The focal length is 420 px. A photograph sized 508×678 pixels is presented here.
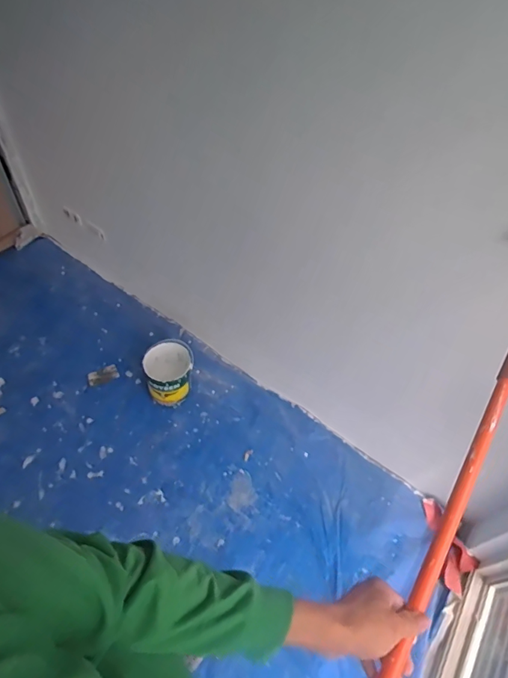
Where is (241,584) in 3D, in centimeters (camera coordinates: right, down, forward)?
(-1.2, 23.7, 43.2)

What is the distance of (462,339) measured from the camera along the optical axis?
1372 mm

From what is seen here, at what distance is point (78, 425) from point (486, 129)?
1.63 m

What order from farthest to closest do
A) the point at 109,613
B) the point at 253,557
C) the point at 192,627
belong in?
the point at 253,557
the point at 192,627
the point at 109,613

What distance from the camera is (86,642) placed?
33.2 cm

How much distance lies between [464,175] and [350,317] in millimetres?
619

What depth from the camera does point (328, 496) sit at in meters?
1.50

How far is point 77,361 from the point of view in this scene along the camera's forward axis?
169.0cm

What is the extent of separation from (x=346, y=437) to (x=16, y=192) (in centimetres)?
174.4

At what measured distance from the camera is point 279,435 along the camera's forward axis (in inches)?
63.11

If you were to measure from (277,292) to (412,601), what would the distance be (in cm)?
135.8

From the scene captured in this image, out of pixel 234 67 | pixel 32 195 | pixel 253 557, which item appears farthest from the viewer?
pixel 32 195

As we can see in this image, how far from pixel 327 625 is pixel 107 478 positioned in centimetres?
117.7

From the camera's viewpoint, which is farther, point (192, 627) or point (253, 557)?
point (253, 557)

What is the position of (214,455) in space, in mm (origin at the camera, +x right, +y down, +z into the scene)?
(-140, 412, 1546)

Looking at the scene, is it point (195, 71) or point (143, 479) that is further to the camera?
point (195, 71)

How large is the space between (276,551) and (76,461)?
73.2 centimetres

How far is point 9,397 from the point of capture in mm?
1585

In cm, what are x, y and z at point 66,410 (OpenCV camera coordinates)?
(-68.8, 25.9, 157.3)

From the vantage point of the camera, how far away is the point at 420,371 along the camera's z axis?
148.0 centimetres

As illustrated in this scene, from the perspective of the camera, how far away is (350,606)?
1.512ft

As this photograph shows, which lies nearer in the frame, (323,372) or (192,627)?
(192,627)

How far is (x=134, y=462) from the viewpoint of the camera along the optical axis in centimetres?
149.3
